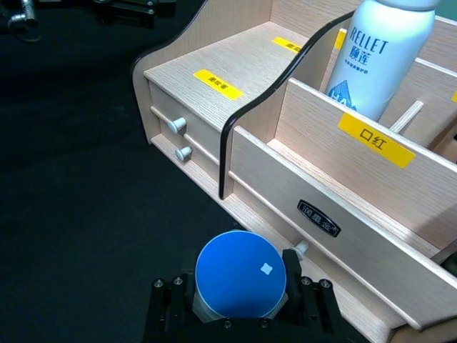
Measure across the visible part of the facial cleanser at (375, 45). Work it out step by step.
True size ≈ 4.3 cm
Edges: (347, 30), (412, 64)
Size in pixels = sqrt((412 - 347)^2 + (64 - 30)^2) = 73 px
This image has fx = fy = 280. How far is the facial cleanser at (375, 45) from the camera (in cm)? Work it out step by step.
Distance = focal length * true size / size in pixels = 280 * 4.3 / 73 = 16.5 cm
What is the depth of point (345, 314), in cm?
19.8
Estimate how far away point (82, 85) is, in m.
0.37
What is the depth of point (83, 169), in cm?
27.6
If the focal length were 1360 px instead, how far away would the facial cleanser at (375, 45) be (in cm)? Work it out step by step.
Distance = focal length * true size / size in pixels = 1360 * 4.3 / 73 = 80.1 cm
